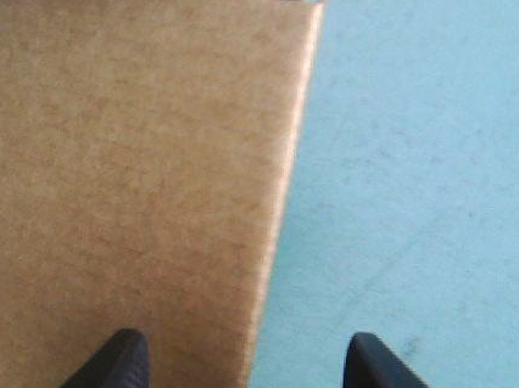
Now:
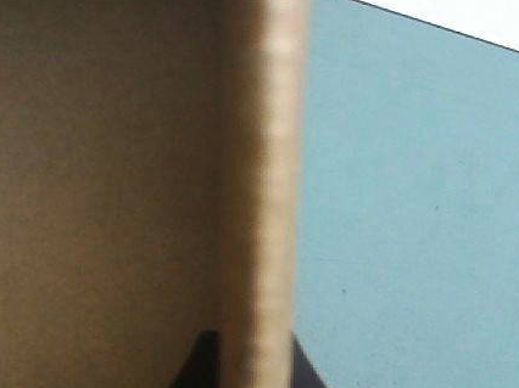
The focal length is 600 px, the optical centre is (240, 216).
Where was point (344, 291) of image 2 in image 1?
out of view
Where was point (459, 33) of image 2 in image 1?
out of view
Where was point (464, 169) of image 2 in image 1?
out of view
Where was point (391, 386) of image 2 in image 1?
out of view
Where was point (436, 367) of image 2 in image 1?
out of view
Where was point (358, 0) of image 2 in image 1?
out of view
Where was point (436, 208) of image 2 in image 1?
out of view
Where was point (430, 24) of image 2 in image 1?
out of view
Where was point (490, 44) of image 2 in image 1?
out of view
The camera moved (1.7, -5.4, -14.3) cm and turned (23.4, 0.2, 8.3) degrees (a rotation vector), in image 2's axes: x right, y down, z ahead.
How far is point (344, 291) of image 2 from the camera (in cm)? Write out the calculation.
Match in image 1: out of view, so can't triangulate
Estimated depth ≈ 38.6 cm
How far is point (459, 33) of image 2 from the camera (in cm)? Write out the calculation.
Match in image 1: out of view, so can't triangulate
Estimated depth ≈ 44.9 cm
